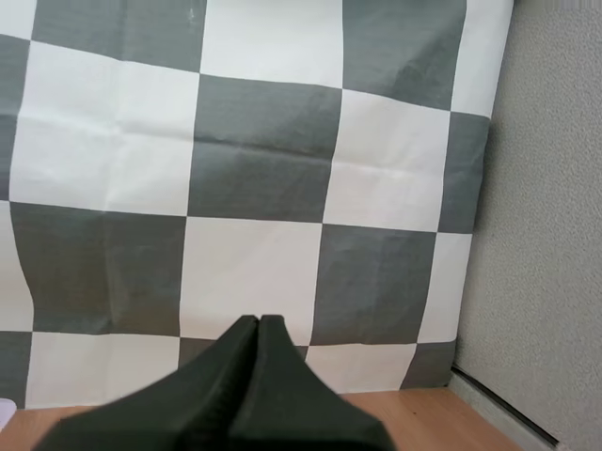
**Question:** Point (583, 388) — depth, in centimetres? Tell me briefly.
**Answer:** It's 38.2 cm away.

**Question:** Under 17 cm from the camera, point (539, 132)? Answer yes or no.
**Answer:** no

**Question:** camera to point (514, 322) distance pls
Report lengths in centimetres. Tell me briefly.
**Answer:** Point (514, 322) sits about 45.9 cm away.

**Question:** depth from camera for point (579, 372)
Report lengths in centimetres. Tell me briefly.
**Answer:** About 38.5 cm.

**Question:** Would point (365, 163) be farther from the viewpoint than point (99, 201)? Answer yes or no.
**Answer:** yes

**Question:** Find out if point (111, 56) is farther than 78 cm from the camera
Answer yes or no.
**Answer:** no

